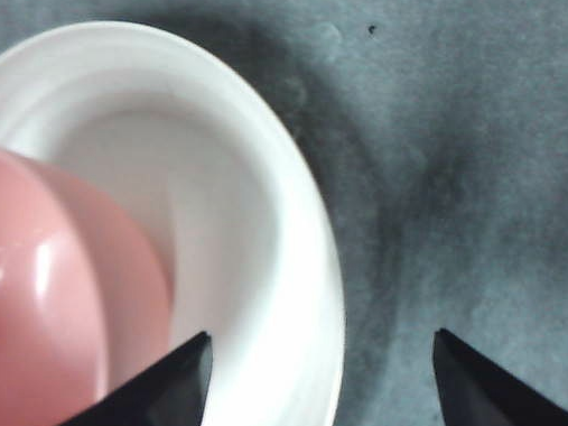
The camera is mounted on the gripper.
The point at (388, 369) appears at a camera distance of 6.4 in.
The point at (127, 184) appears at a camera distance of 8.2 in.
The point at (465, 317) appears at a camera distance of 6.0 in.
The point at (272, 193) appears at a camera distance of 6.8 in.
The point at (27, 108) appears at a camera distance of 8.5 in.
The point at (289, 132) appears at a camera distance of 7.0 in.
